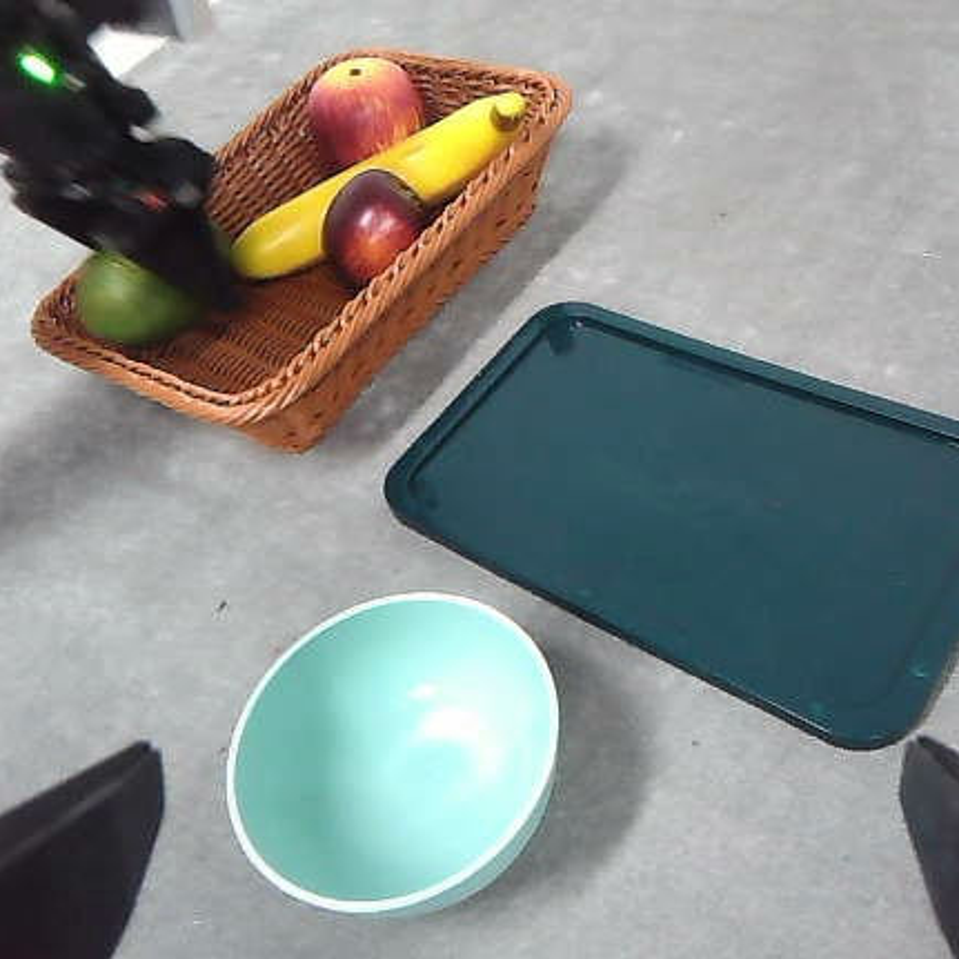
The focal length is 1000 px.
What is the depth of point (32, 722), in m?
0.457
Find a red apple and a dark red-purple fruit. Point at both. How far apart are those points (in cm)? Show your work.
Red apple: at (363, 103), depth ≈ 58.7 cm
Dark red-purple fruit: at (377, 221), depth ≈ 53.4 cm
Offset in the image plane ≈ 8.6 cm
Depth offset = 58.7 - 53.4 = 5.3 cm
Straight-line distance = √(offset in the image plane² + depth offset²) = √(8.6² + 5.3²) = 10.1 cm
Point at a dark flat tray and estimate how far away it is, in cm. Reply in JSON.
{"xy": [717, 510], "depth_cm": 44.6}
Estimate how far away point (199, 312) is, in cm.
57.6
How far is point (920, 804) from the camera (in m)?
0.117
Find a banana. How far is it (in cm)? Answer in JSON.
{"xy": [455, 152], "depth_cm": 56.4}
